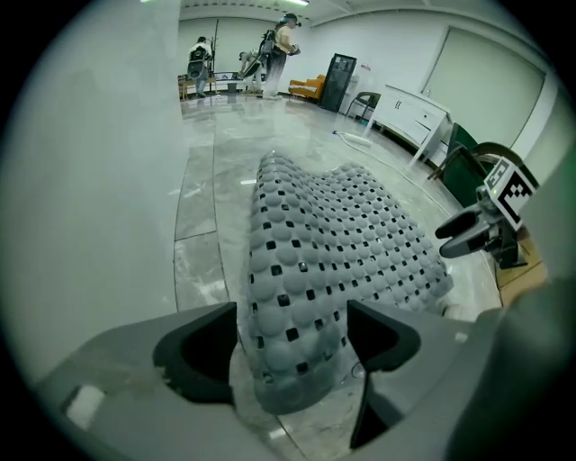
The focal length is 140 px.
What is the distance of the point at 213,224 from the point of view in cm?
18.9

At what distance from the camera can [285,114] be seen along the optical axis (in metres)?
0.80

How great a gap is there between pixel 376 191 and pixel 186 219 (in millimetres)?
367

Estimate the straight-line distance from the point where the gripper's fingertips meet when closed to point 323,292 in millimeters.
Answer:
28

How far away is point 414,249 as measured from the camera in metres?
0.20

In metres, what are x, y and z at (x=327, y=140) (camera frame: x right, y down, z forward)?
(0.165, -0.437, 0.552)

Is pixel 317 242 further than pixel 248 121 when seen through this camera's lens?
No

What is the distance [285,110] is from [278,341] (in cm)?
146.7

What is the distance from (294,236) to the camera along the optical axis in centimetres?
14.4

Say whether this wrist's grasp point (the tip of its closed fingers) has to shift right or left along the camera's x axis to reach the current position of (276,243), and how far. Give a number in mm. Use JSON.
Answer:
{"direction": "left", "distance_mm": 23}

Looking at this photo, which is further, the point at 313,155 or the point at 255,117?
the point at 255,117

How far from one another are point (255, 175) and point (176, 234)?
194mm

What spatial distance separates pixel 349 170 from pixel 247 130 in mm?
454

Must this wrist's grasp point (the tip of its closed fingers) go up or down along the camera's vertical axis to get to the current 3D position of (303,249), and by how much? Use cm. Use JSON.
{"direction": "up", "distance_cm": 3.6}

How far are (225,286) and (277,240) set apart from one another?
0.278 feet

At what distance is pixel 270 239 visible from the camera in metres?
0.14

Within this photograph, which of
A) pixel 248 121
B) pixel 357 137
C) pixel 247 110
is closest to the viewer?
pixel 248 121

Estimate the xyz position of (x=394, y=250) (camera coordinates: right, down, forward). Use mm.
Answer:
(175, 30, 199)

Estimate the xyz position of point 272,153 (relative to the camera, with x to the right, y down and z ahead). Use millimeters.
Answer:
(-39, -159, 245)

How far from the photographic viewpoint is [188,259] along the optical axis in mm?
151

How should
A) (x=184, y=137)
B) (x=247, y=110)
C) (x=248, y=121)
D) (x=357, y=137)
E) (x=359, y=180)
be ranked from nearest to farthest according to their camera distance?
(x=359, y=180) < (x=184, y=137) < (x=248, y=121) < (x=357, y=137) < (x=247, y=110)

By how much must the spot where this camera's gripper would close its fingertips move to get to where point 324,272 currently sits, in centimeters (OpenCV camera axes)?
(2.7, -1.1, 3.0)

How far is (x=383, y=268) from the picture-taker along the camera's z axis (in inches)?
7.16

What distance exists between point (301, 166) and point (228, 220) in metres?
0.25

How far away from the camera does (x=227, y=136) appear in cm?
40.1

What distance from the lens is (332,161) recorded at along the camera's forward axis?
40.4 cm

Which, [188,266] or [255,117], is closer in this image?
[188,266]
